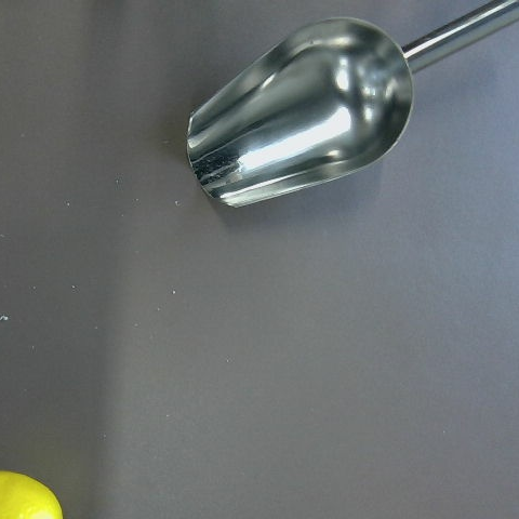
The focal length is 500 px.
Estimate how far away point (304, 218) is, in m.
0.353
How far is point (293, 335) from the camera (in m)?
0.354
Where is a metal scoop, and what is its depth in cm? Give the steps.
Pixel: (320, 107)
Endpoints: (320, 22), (402, 131)
Size in pixels = √((402 - 320)² + (131 - 22)²) = 136 px
Real size ≈ 8.6 cm
Distance = focal length · real size / size in pixels = 500 · 8.6 / 136 = 31.6 cm
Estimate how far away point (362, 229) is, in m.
0.354
